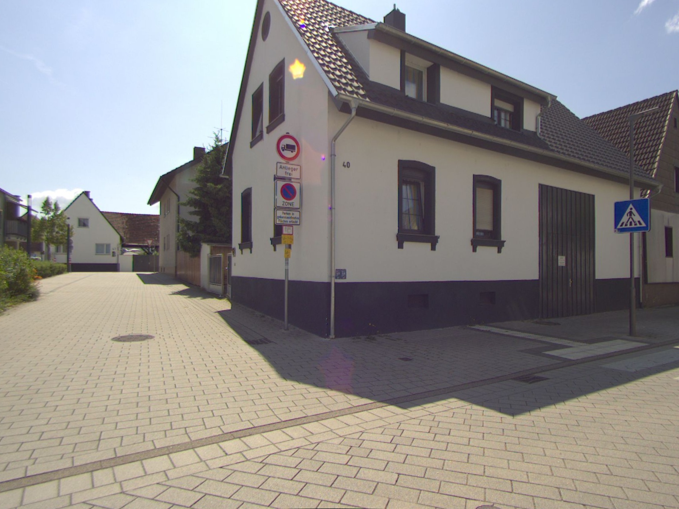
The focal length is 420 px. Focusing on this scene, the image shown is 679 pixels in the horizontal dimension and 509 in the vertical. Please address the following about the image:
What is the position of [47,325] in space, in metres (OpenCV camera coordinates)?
(-6.43, 1.50, 9.15)

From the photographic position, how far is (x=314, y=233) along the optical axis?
8.83 m

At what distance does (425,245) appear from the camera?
10.1 m

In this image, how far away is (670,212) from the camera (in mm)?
18853

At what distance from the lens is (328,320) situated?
8.42 m

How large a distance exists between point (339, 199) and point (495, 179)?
17.2 ft

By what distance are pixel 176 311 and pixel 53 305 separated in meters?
4.18

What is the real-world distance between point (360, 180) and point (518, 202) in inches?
227

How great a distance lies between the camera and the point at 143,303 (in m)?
13.6

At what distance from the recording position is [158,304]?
1353cm

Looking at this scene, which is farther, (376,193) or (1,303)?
(1,303)

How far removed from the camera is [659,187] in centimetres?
1825

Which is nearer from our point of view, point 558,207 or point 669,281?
point 558,207

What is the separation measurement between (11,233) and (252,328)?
28.8m

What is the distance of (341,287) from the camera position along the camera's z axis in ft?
28.5

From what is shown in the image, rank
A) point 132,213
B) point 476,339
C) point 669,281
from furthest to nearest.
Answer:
point 132,213, point 669,281, point 476,339

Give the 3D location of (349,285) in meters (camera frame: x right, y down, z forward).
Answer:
(0.21, 0.62, 8.79)

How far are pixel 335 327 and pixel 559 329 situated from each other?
5841 millimetres

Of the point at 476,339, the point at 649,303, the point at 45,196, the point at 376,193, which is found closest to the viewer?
the point at 476,339

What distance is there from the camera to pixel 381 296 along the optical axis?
926 centimetres

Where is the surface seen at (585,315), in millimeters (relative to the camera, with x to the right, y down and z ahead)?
(7810, 1861, 13316)

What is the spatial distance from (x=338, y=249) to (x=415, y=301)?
260cm

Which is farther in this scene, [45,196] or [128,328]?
[45,196]
